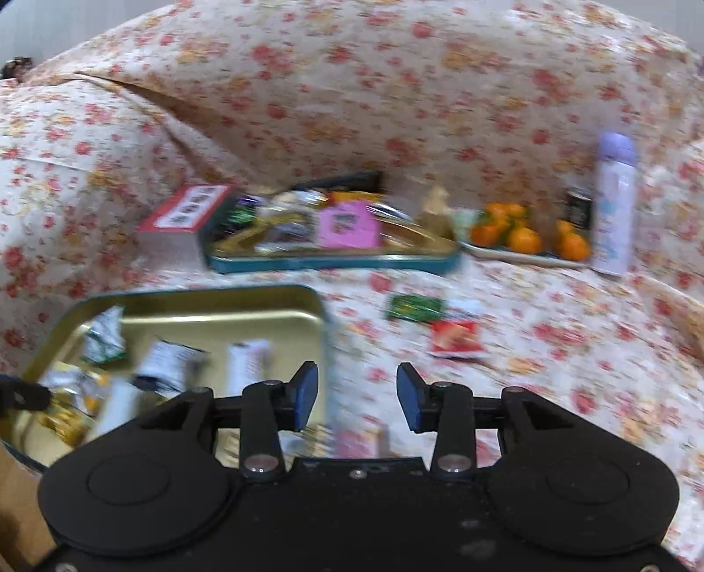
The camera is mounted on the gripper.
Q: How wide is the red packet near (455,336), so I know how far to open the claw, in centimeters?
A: About 4.1cm, judging by the image.
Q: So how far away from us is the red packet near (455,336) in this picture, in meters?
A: Approximately 0.266m.
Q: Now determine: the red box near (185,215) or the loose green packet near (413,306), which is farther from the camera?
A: The red box, by depth.
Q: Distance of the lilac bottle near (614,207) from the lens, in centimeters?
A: Close to 32.1cm.
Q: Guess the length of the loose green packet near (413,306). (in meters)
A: About 0.057m, I think.
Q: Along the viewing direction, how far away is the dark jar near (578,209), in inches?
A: Estimated at 15.3in.
